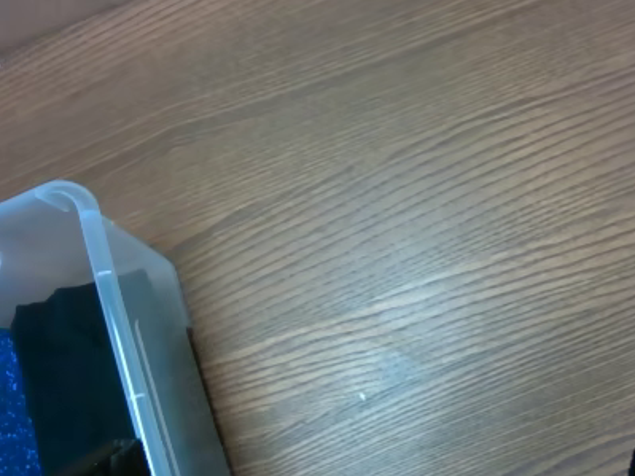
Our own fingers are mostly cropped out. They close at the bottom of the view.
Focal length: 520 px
How far do I need to slide sideways to line up with the container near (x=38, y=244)? 250 millimeters left
In gripper-forward terms, how far away is the container from the tips? approx. 269 millimeters
